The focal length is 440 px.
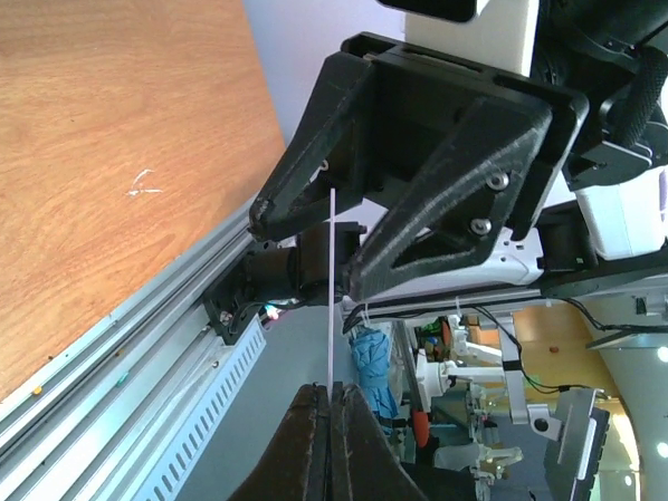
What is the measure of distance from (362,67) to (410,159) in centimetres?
4.3

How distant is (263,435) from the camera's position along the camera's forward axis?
520 mm

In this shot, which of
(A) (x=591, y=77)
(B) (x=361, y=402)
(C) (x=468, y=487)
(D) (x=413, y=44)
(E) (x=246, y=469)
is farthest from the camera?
(C) (x=468, y=487)

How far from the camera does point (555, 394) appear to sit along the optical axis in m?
0.810

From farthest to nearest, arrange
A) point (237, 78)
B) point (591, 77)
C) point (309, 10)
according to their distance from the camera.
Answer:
point (309, 10), point (237, 78), point (591, 77)

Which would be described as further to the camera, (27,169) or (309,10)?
(309,10)

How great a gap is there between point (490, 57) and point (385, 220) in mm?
86

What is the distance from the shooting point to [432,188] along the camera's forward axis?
0.133 m

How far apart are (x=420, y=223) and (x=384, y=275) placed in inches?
0.76

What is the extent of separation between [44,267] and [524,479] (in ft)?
12.731

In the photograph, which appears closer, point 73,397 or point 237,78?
point 73,397

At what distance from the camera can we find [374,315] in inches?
34.27

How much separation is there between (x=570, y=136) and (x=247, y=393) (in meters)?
0.442

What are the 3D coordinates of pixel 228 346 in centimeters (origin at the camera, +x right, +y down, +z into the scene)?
(-11.5, 10.5, 47.4)

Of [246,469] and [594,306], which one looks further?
[594,306]

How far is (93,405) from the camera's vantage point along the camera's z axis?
1.021 ft

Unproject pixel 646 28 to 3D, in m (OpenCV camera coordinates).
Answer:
(0.130, -0.093, 0.183)

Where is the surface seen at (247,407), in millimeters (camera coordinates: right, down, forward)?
(-99, 180, 496)

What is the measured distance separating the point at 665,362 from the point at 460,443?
2.344m

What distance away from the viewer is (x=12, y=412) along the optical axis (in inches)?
10.14

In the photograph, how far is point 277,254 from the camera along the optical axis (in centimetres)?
51.0

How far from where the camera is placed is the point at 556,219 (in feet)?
1.514

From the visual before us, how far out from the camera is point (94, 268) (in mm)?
328
